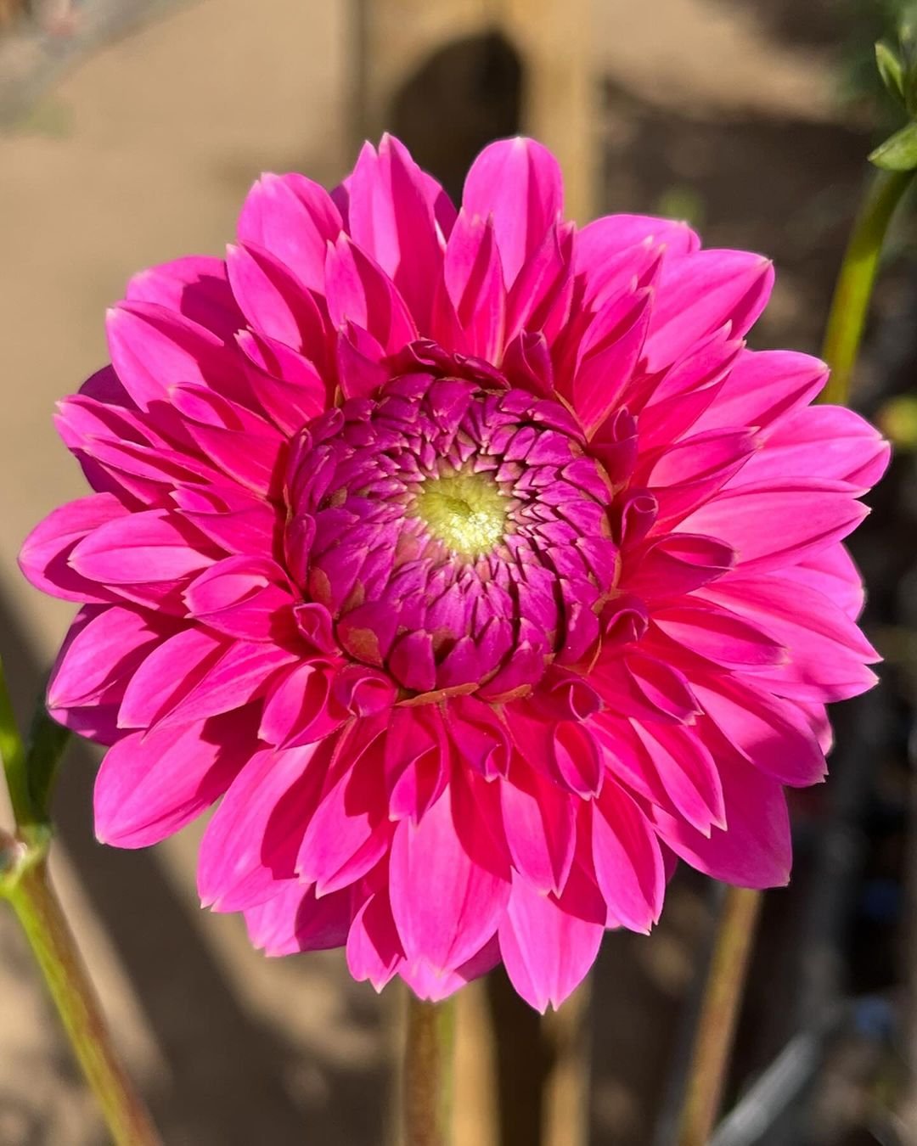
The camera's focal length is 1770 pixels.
Input: How much distance lies between the yellow-green center disc seen at column 464, row 511 and point column 734, row 933, point to point? (Unit: centimetres) Just the number.
Output: 6.3
Input: Estimate depth: point column 452, row 514. (Unit: centimetres) Just the number.
Output: 20.4
Input: Depth of the unopened center florets seen at column 452, row 534 from the viewer? (Unit: centimetres) Just the number.
Output: 20.3
Input: Distance of point column 239, row 750 from the lens? (Unit: centimetres) Just the number.
Output: 19.4
